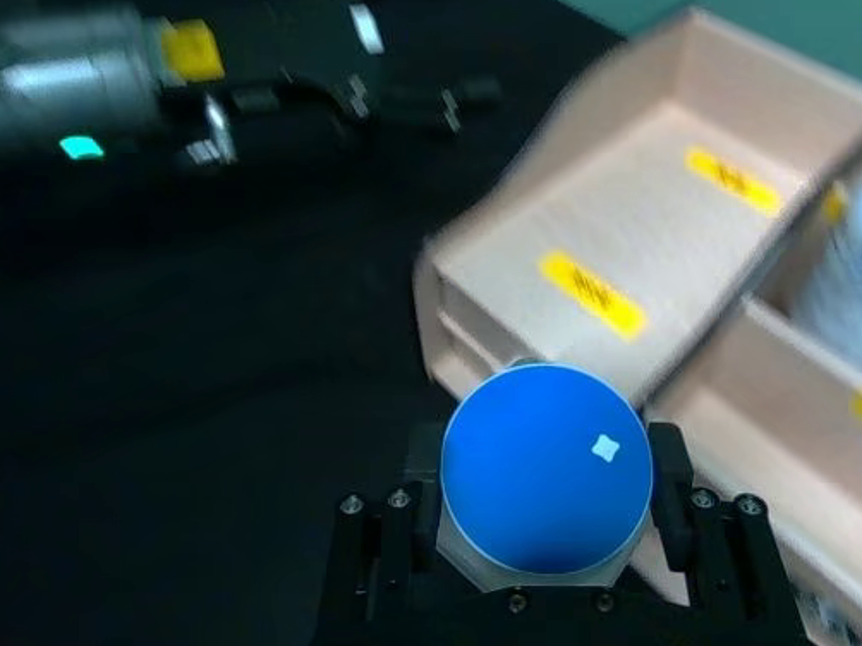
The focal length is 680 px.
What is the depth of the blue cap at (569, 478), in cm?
15.2
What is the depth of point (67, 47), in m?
0.264
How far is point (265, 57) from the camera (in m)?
0.297
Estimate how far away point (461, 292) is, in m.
0.284
